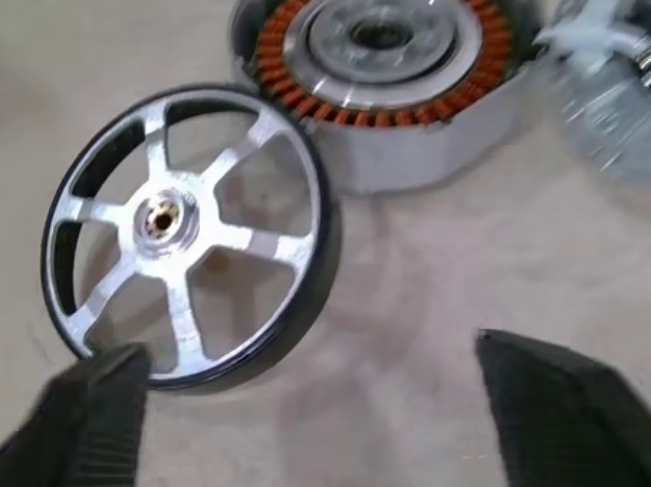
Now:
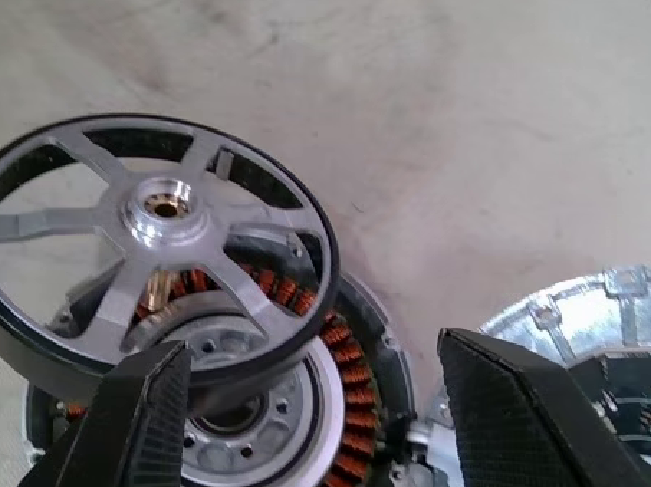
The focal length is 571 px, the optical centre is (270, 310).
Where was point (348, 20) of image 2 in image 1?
out of view
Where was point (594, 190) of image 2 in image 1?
out of view
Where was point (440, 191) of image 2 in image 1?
out of view
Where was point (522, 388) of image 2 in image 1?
on the gripper
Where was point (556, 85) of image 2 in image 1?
out of view
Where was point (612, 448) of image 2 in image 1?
on the gripper
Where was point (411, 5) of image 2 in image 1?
out of view
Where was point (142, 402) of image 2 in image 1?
on the gripper
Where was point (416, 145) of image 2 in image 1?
out of view
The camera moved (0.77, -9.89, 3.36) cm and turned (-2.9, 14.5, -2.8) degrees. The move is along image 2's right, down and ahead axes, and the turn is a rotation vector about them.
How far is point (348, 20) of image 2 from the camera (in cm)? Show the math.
Same point in image 1: out of view, so can't triangulate
Depth ≈ 22.4 cm
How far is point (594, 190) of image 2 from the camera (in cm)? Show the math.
Same point in image 1: out of view, so can't triangulate
Depth ≈ 19.8 cm
